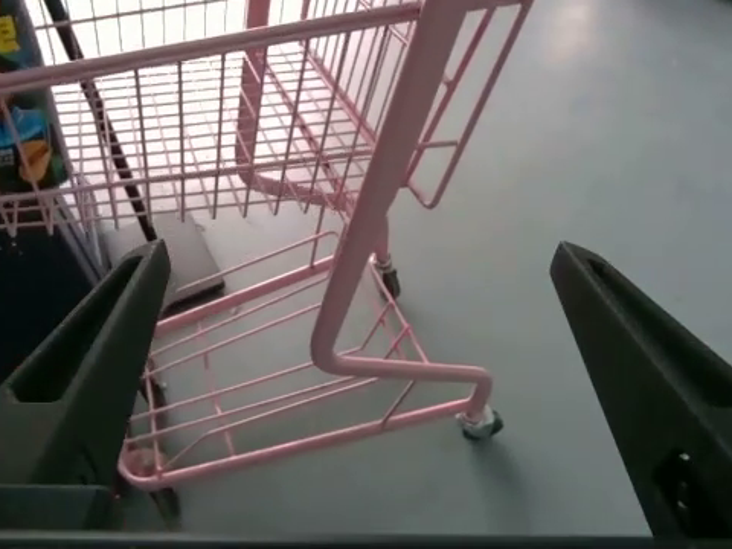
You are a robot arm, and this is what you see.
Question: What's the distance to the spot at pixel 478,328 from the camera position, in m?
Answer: 1.097 m

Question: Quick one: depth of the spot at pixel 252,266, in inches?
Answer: 45.8 in

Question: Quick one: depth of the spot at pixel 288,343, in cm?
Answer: 102.5 cm

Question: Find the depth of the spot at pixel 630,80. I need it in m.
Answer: 1.843 m

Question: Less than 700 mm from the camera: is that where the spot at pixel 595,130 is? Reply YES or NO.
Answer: NO

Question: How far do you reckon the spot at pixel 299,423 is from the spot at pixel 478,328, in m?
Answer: 0.435 m

